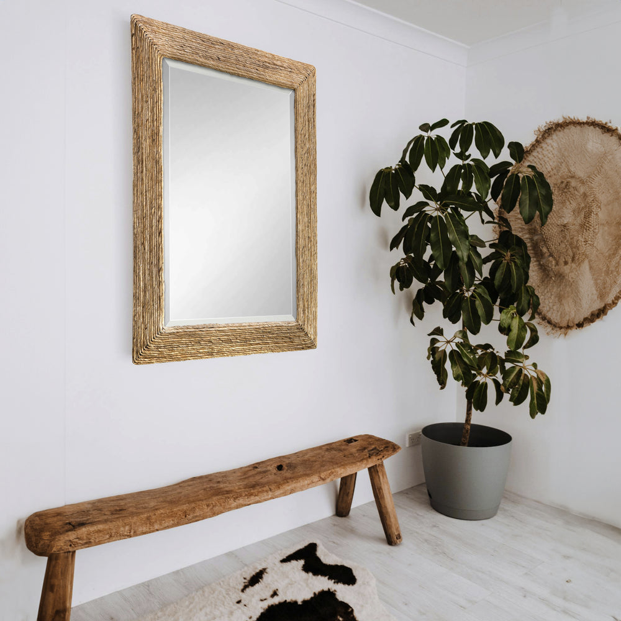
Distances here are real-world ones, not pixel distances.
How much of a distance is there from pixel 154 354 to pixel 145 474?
0.46 meters

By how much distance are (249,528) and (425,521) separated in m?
0.86

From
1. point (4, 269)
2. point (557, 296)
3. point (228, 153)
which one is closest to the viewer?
point (4, 269)

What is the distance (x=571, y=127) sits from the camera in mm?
2684

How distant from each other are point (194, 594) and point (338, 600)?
0.52 m

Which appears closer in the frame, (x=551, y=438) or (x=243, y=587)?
(x=243, y=587)

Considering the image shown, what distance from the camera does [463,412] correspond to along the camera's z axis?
3227mm

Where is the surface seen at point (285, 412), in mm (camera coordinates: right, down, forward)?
(-112, 464, 2488)

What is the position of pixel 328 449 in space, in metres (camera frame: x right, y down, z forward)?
(0.08, 0.62, 2.45)

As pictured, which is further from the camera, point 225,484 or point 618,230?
point 618,230

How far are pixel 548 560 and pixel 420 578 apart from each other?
1.89ft

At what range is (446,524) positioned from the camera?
2592 mm

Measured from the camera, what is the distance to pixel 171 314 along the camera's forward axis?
210 cm

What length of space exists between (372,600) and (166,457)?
93 centimetres

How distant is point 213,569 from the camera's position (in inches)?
85.1

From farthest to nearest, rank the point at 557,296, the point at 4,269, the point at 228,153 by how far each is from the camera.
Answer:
the point at 557,296
the point at 228,153
the point at 4,269

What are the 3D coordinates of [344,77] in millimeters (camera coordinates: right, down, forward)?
(166, -1122, 2625)

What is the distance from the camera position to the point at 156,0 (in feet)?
6.68

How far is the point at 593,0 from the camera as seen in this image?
8.27 feet

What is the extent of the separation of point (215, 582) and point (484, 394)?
4.50 feet

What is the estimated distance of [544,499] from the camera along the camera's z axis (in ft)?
9.33

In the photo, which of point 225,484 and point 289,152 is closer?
point 225,484

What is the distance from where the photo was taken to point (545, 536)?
2.47 metres
